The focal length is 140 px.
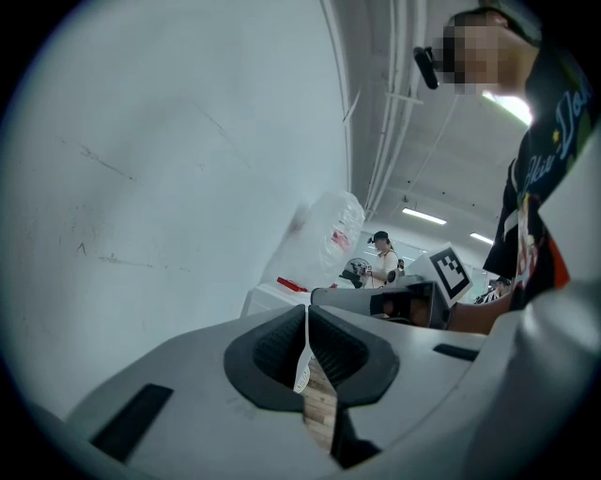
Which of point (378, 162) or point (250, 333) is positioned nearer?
point (250, 333)

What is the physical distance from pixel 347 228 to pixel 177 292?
568 mm

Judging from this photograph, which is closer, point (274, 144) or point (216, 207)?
point (216, 207)

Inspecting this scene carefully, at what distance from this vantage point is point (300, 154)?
53.4 centimetres

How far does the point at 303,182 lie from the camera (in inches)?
24.87

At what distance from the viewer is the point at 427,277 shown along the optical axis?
11.4 cm

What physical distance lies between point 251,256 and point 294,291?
199 millimetres

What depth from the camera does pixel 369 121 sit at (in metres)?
1.331

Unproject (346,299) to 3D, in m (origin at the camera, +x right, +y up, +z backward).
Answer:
(0.046, -0.062, -0.134)

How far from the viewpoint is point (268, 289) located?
0.483 meters

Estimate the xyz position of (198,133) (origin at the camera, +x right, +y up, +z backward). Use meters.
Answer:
(-0.186, 0.191, -0.187)

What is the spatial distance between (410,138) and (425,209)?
1.794 meters

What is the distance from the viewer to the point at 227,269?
0.363m

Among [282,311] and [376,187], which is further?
[376,187]

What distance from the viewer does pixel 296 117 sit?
1.371 ft

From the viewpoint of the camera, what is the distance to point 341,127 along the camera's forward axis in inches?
34.83

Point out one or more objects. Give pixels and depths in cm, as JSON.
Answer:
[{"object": "container", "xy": [272, 298], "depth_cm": 44.1}]

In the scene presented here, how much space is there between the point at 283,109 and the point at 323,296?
0.512 metres
